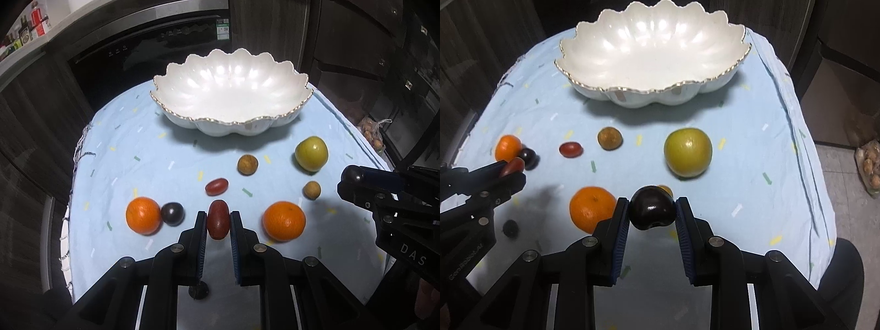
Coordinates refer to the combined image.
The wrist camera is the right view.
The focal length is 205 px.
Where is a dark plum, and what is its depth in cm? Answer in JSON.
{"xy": [652, 207], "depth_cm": 11.1}
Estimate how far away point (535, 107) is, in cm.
29.0
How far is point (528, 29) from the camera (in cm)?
56.0
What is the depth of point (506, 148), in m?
0.212
